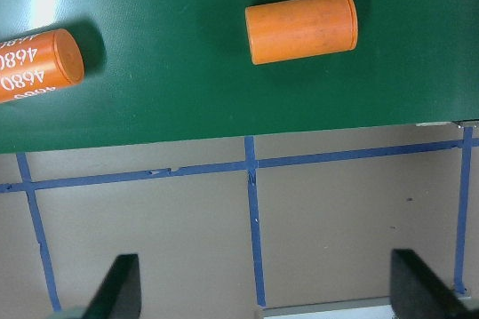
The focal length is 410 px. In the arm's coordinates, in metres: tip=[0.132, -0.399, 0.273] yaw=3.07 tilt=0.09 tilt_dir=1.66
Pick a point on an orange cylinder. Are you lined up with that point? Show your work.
Orange cylinder: at (39, 63)
Going straight down, the gripper lands at: (242, 129)
Offset right in the picture: about -0.156 m
Offset up in the picture: about 0.065 m
Picture right, in the arm's axes = (cos(yaw), sin(yaw)) = (cos(3.07), sin(3.07)) = (-0.997, 0.072)
Picture up, in the arm's axes = (-sin(yaw), cos(yaw)) = (-0.072, -0.997)
Move = offset right * picture right + offset up * picture up = -0.156 * (-0.997, 0.072) + 0.065 * (-0.072, -0.997) = (0.151, -0.076) m
Target = tip + move = (0.132, -0.399) + (0.151, -0.076) = (0.283, -0.475) m
Distance to move = sqrt(0.151^2 + (-0.076)^2) = 0.169 m
Lined up (within 0.02 m)? 0.169 >= 0.02, so no
